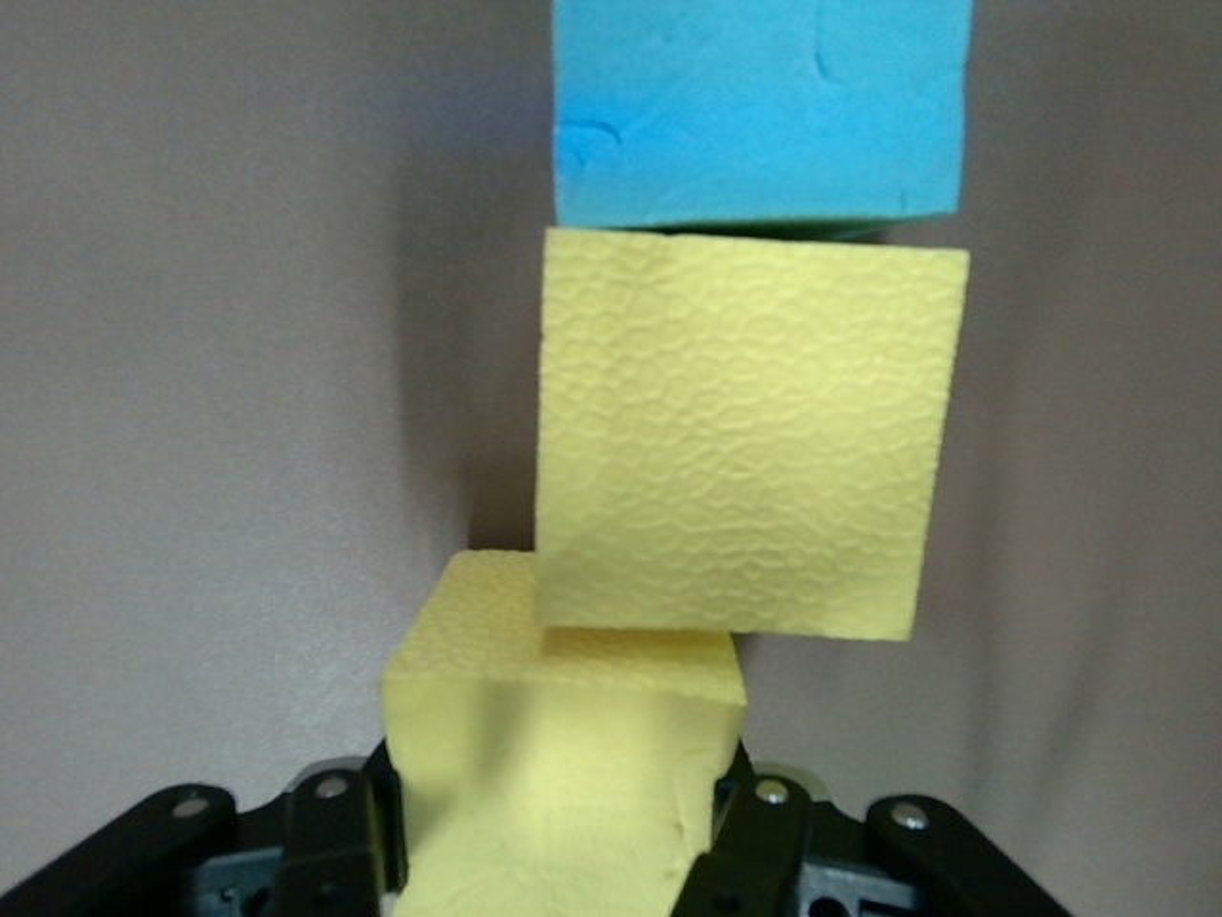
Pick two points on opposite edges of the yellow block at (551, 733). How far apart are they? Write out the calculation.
Real size: about 5.8 cm
Edge pixels: (386, 733), (739, 733)
Size in pixels = 739 - 386 = 353 px
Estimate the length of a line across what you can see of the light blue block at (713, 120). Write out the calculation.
Real size: about 5.8 cm
Edge pixels: (554, 120), (963, 120)
Size in pixels = 963 - 554 = 409 px
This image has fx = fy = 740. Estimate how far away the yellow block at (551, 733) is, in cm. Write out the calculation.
Depth = focal length * real size / size in pixels = 740 * 5.8 / 353 = 12.2 cm
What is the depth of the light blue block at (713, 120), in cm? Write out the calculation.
Depth = focal length * real size / size in pixels = 740 * 5.8 / 409 = 10.5 cm
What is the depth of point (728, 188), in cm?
10.4
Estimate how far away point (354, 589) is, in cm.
17.6
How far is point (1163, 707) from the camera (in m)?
0.20
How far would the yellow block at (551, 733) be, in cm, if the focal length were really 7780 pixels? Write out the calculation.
Depth = focal length * real size / size in pixels = 7780 * 5.8 / 353 = 127.8 cm
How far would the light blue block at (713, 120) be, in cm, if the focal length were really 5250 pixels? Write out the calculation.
Depth = focal length * real size / size in pixels = 5250 * 5.8 / 409 = 74.4 cm
